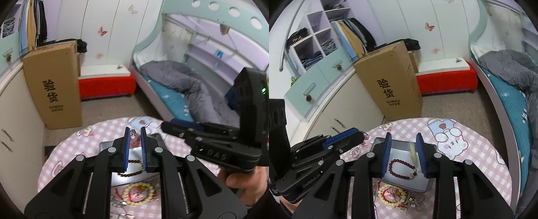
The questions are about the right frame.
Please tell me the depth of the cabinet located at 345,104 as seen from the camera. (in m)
0.767
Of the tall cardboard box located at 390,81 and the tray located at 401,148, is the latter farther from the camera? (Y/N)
N
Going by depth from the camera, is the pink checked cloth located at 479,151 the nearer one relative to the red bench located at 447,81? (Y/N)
Y
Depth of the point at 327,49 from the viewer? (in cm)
66.4
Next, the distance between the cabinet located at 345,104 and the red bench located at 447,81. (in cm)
110.4
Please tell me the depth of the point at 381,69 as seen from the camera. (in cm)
79.3
